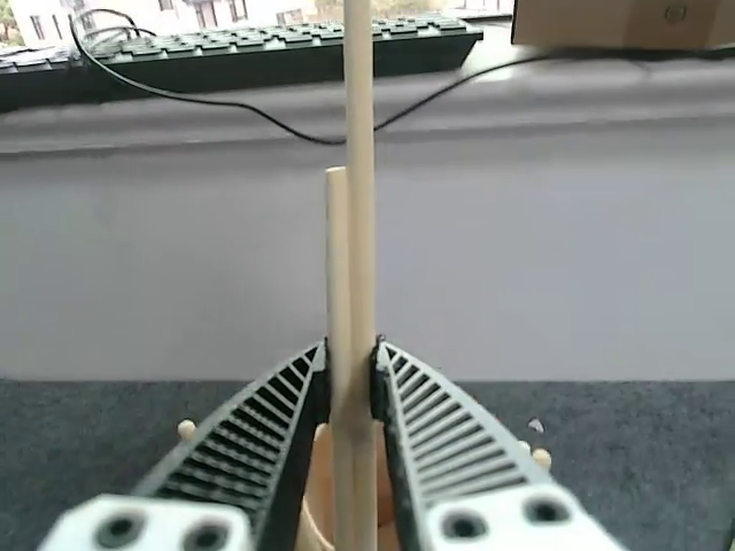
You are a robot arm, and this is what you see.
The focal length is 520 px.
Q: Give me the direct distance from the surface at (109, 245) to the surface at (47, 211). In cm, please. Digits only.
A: 5.1
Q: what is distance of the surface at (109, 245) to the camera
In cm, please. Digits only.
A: 42.6
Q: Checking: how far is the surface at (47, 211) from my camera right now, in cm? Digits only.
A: 41.1
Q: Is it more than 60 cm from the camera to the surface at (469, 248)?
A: no
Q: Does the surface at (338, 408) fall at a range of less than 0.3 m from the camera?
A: yes
